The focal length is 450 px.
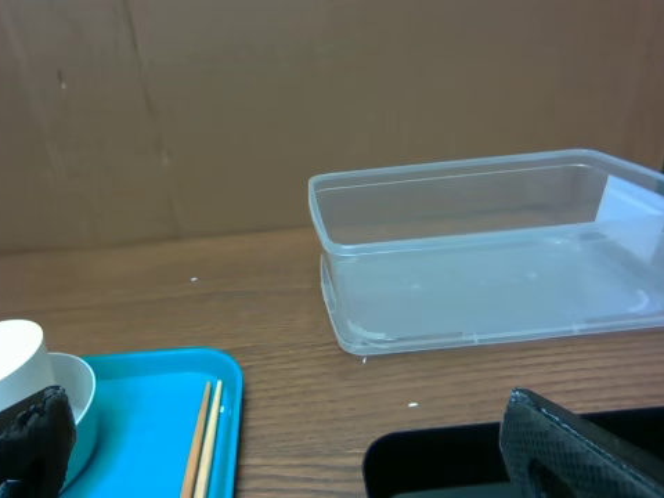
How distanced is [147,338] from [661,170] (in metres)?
0.698

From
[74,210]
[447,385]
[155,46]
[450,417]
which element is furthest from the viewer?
[74,210]

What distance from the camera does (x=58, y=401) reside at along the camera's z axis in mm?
85

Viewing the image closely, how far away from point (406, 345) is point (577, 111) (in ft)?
1.376

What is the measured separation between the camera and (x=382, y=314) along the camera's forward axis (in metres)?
0.383

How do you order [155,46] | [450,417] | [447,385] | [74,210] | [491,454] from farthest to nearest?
[74,210] > [155,46] > [447,385] > [450,417] > [491,454]

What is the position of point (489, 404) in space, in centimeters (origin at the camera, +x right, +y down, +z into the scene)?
(11.3, 11.3, 33.7)

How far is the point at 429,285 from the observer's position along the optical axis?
1.205ft

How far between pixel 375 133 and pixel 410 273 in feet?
0.953

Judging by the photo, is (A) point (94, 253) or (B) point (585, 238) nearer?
(B) point (585, 238)

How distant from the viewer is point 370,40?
1.768 ft

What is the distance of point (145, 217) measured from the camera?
611 mm

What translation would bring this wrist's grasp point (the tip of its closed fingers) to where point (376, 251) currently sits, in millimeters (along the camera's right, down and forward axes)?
(43, -33, 243)

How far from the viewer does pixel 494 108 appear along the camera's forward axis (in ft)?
1.947

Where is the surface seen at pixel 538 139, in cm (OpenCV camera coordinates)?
(27.0, -14.5, 61.8)

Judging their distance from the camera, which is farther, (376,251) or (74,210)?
(74,210)

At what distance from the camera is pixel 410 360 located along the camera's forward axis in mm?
383

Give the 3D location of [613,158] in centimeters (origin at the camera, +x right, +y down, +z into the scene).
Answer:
(28.9, -9.4, 49.2)

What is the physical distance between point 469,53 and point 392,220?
230mm

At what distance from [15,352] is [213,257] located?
308 millimetres

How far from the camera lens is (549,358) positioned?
0.377 metres

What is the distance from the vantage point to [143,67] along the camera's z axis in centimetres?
52.3

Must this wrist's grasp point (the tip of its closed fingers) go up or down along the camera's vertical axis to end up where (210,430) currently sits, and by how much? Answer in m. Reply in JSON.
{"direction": "down", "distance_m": 0.094}

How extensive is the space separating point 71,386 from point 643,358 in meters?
0.439

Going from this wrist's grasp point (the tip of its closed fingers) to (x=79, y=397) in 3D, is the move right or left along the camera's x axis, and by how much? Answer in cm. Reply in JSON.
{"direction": "left", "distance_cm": 17.1}

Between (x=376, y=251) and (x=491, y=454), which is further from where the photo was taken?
(x=376, y=251)

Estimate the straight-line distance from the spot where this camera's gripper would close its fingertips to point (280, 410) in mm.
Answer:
260
